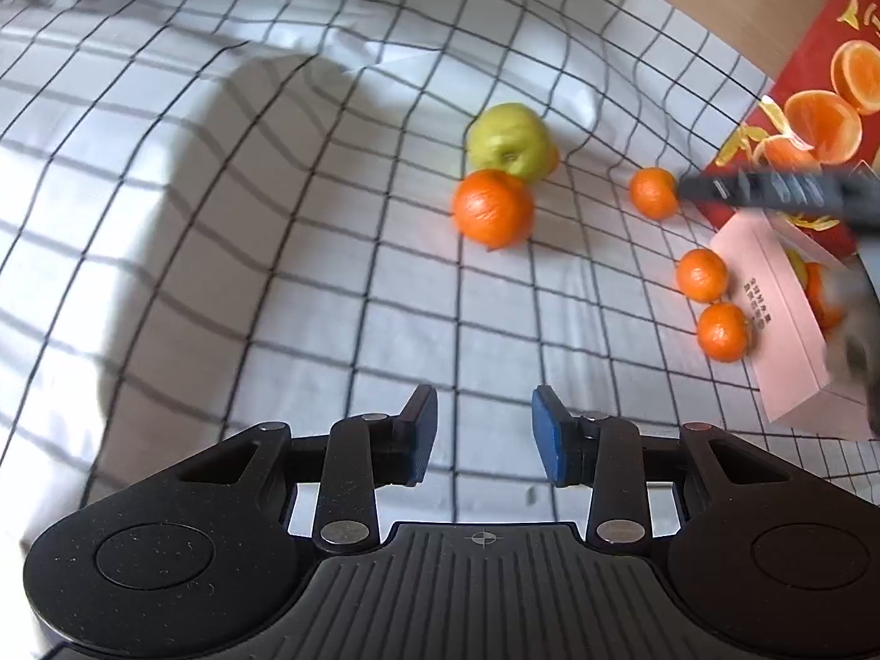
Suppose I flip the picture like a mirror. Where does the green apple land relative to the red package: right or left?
right

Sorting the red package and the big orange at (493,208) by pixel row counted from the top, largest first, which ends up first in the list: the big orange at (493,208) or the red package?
the big orange

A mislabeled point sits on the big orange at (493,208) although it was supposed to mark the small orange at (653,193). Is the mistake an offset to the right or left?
left

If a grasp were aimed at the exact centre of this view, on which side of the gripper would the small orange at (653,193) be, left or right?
right

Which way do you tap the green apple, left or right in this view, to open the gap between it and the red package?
left

